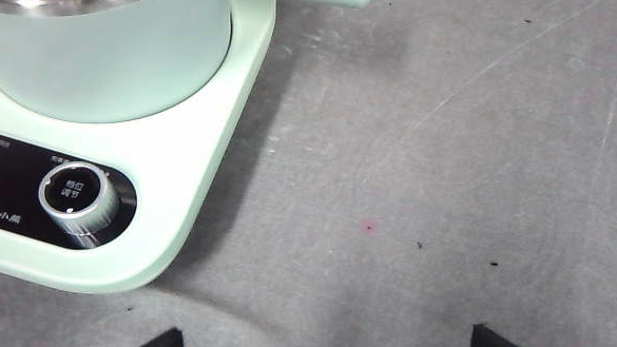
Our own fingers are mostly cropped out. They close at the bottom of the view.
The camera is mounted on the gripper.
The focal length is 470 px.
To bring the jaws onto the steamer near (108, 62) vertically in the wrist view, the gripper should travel 2.5in up.
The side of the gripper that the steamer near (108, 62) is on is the left.
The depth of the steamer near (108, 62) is 9.3in.
